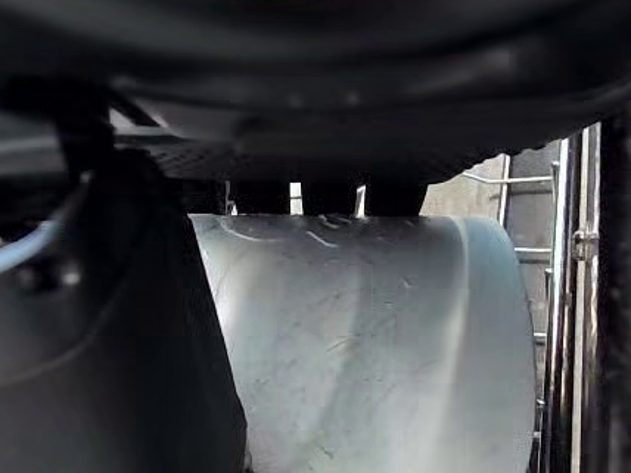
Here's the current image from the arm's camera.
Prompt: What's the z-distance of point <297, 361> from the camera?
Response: Approx. 8.5 cm

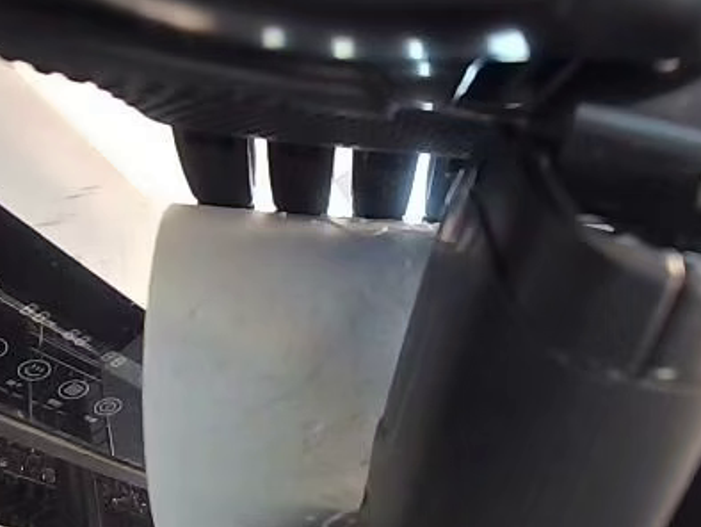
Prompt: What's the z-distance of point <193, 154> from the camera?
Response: Approx. 10.6 cm

